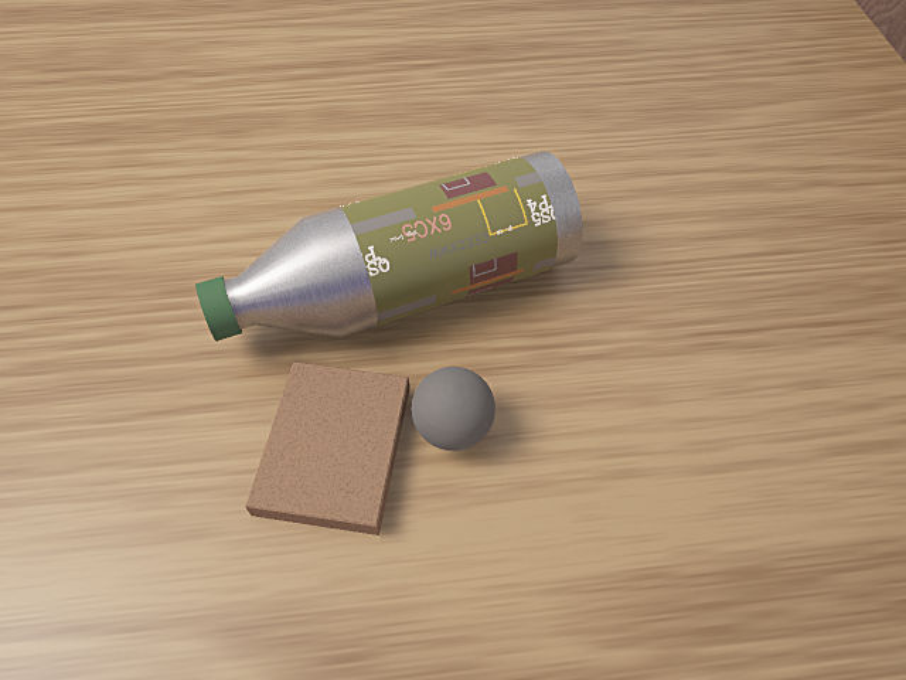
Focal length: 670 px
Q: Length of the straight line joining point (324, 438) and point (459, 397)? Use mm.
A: 68 millimetres
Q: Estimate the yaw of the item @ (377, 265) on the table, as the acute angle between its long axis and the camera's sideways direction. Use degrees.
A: 23 degrees
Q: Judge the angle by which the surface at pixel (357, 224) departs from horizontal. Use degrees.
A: 2 degrees
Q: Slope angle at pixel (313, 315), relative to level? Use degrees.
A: 79 degrees
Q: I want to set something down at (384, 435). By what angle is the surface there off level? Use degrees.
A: 0 degrees
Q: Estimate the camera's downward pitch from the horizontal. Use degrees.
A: 56 degrees
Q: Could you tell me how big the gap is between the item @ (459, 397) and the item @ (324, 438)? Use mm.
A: 6 millimetres
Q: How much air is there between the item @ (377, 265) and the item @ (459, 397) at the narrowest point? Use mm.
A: 39 millimetres
